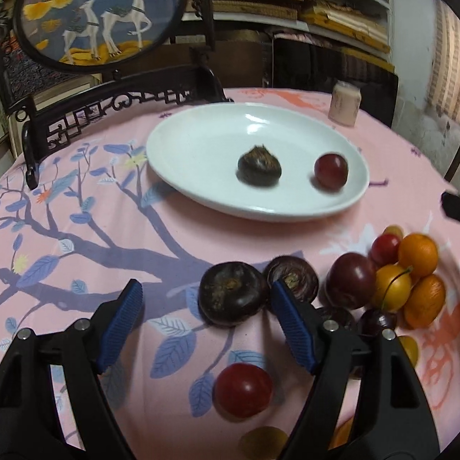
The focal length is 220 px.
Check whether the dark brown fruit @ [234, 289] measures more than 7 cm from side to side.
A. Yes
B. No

B

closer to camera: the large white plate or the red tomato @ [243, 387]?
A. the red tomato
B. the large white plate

A

